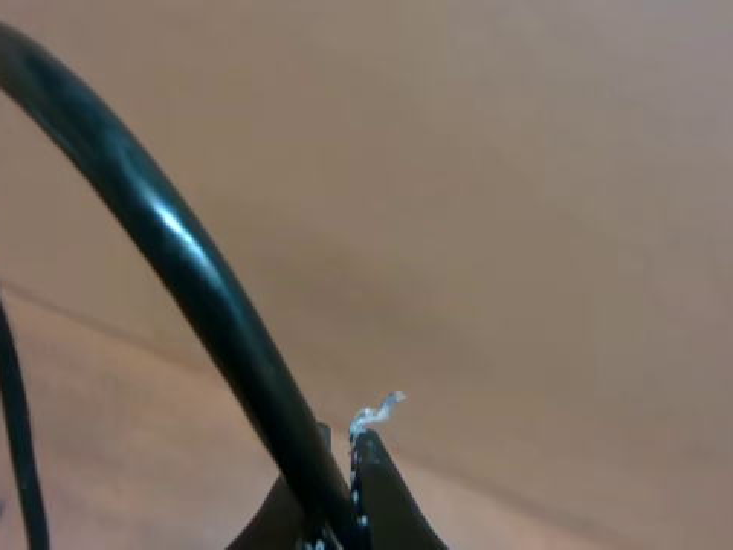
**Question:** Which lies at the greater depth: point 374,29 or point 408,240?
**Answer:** point 408,240

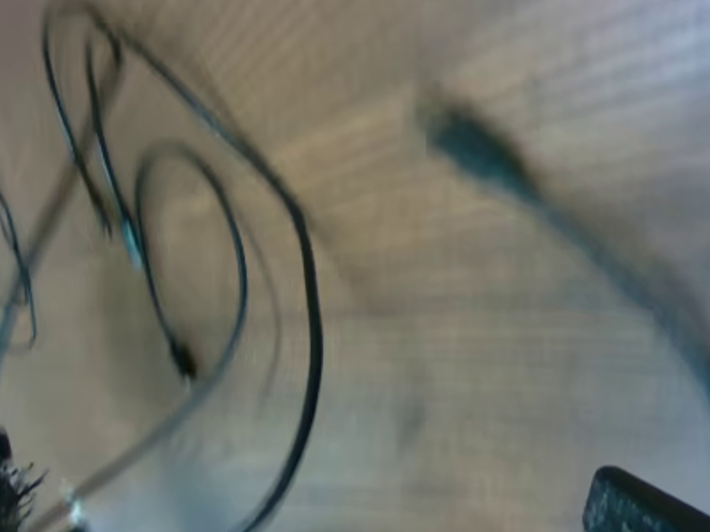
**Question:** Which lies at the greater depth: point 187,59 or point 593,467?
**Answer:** point 187,59

